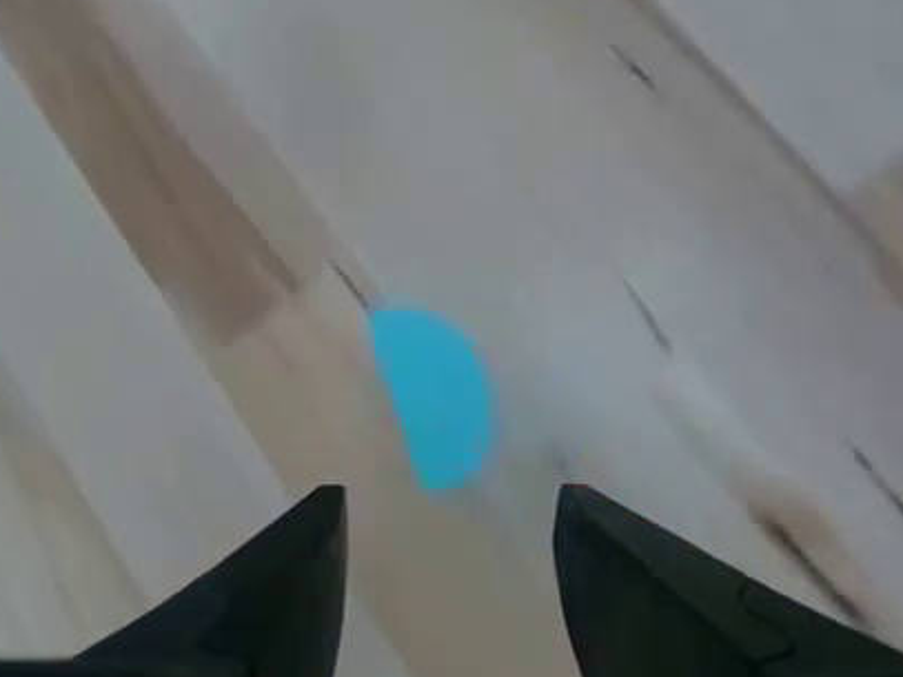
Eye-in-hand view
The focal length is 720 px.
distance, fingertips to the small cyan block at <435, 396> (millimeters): 56
